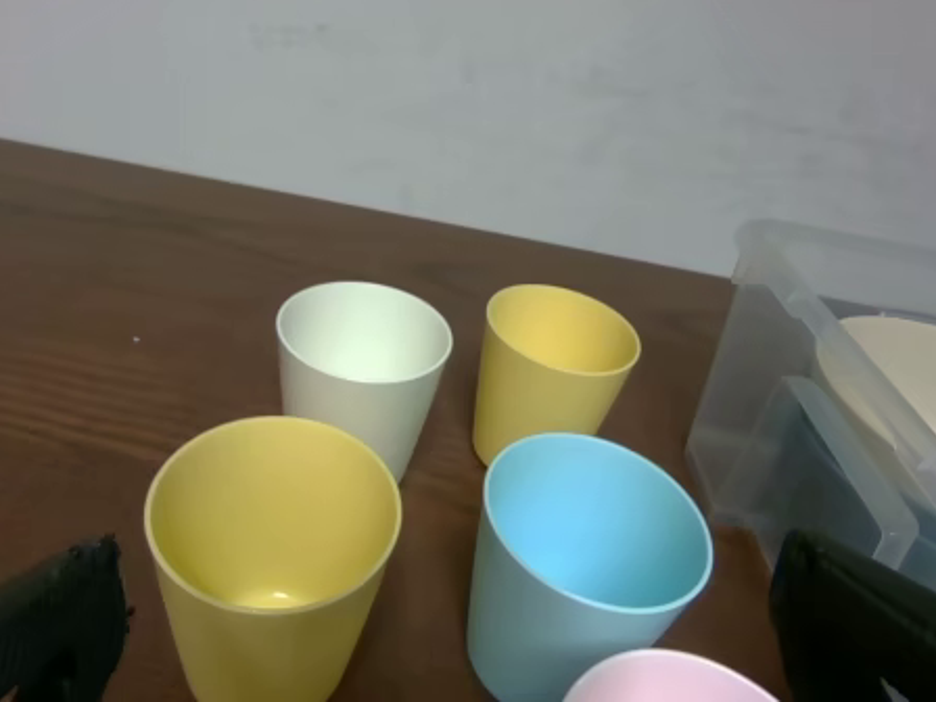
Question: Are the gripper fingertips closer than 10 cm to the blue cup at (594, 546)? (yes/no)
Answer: No.

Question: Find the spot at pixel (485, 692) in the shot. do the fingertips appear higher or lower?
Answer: Higher.

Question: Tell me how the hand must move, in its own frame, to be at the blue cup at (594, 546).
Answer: Right 6.4 cm, down 12.6 cm and forward 13.4 cm.

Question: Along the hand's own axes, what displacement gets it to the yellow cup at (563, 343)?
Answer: Right 6.8 cm, down 9.3 cm and forward 24.7 cm.

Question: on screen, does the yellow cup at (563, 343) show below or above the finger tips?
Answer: Above.

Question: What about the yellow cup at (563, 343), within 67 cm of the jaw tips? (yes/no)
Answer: Yes.

